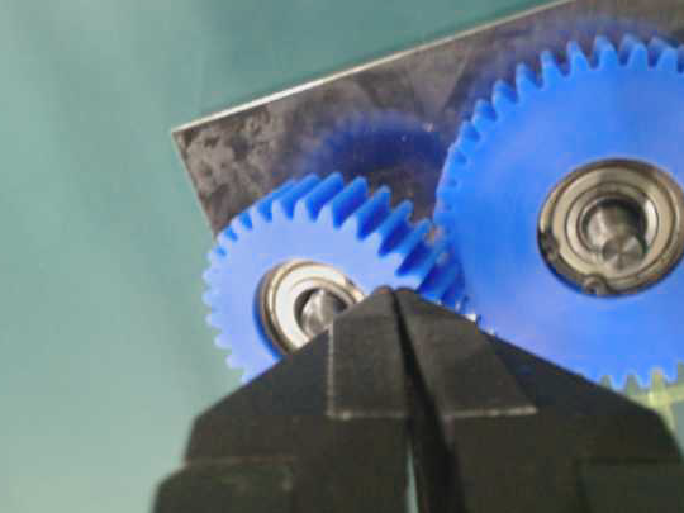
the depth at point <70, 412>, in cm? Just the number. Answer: 30.8
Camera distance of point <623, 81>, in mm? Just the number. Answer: 163
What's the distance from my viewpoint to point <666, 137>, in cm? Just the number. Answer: 16.5
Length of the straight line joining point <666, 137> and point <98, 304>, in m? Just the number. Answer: 0.197
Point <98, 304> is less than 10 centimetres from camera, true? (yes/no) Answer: No.
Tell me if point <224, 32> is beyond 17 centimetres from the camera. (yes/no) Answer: Yes.
